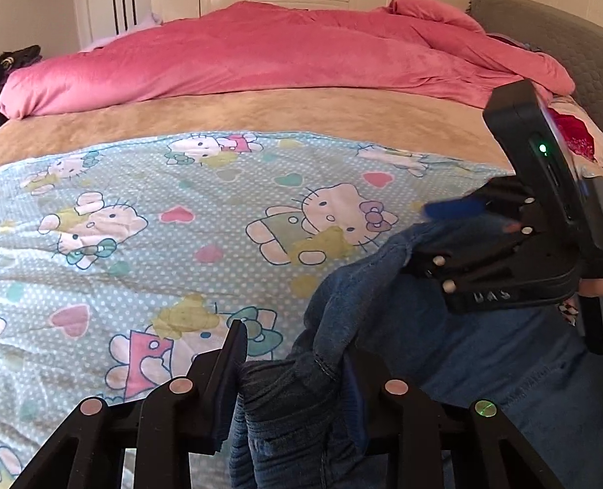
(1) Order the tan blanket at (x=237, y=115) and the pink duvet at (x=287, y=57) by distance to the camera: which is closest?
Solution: the tan blanket
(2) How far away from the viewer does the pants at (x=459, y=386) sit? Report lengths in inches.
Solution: approximately 5.9 in
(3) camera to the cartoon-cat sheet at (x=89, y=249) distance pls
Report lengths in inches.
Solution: approximately 8.8 in
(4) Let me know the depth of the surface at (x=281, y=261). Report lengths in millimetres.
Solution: approximately 235 mm
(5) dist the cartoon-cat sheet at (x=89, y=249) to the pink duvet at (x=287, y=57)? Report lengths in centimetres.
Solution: approximately 50.9 cm
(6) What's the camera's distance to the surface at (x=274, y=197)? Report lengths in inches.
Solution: approximately 11.4 in
